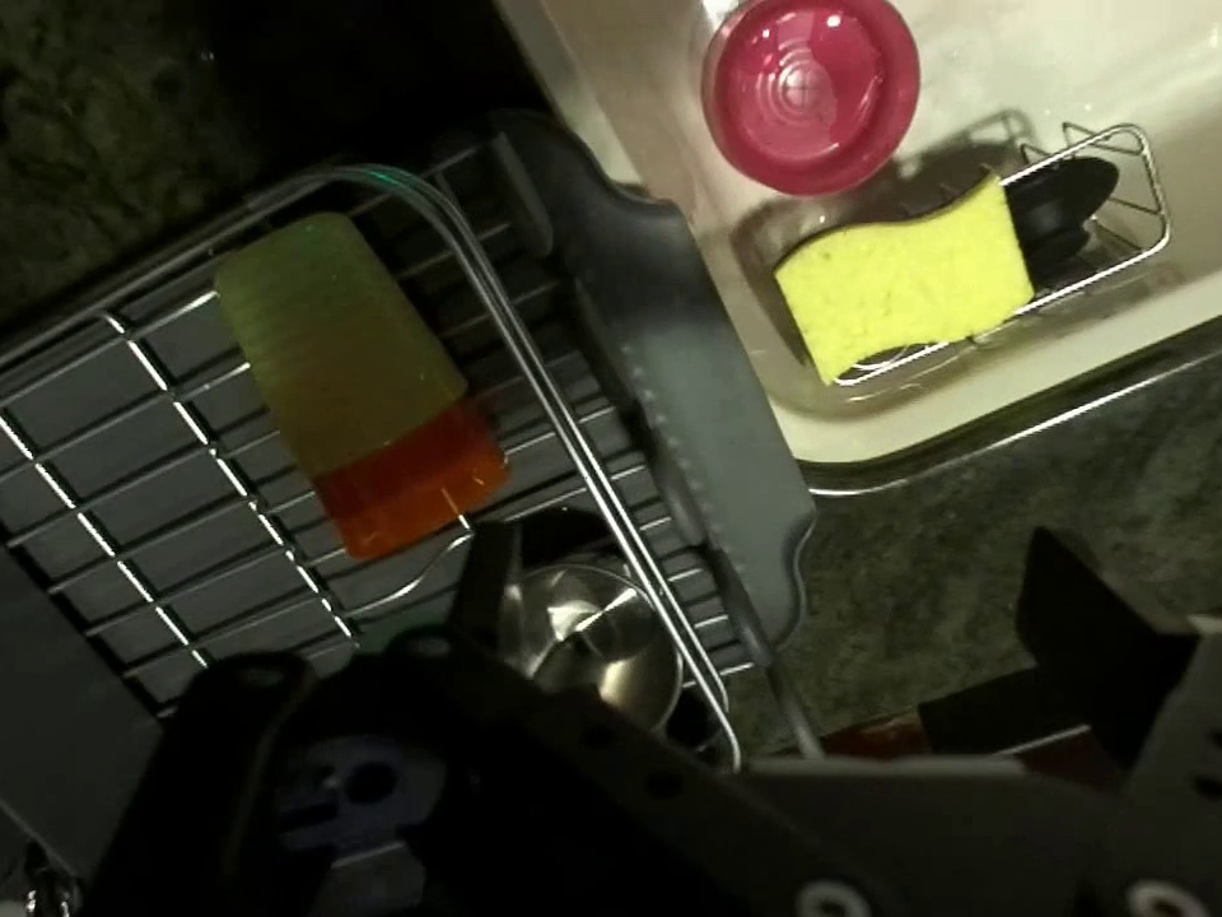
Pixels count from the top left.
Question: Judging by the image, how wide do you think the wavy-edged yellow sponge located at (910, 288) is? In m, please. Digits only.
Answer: 0.069

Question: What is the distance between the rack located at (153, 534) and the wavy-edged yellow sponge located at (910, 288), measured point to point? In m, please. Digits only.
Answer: 0.405

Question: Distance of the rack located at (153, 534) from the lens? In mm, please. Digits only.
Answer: 476

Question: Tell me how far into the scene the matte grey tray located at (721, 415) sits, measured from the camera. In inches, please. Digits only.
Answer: 17.2

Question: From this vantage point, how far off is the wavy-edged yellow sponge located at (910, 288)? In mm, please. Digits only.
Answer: 475

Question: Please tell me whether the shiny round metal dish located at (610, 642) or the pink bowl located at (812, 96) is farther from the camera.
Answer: pink bowl

